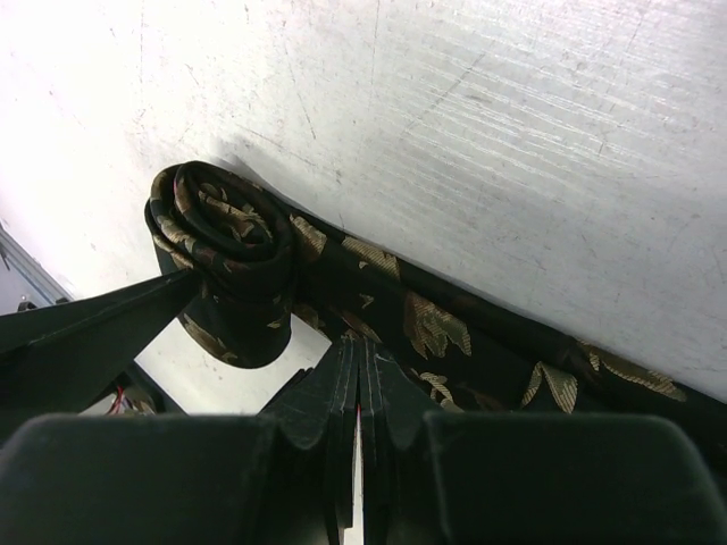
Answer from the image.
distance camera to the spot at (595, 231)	4.4 in.
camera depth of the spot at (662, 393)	4.5 in.
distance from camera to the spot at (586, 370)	4.8 in.
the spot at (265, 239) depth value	6.7 in.
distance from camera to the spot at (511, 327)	5.2 in.
